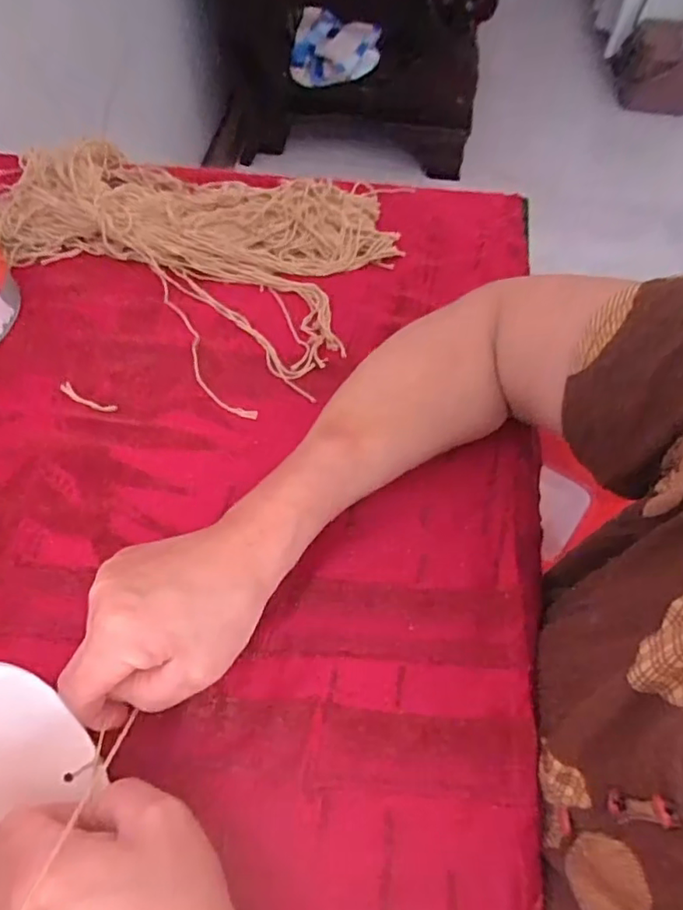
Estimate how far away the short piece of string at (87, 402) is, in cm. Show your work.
Endpoints: (60, 384), (116, 412)
Real span: about 4.4 cm
Span in pixels = sqrt((116 - 60)^2 + (412 - 384)^2) = 63 px
Focal length: about 580 px
Depth = focal length * real span / span in pixels = 580 * 4.4 / 63 = 40.5 cm
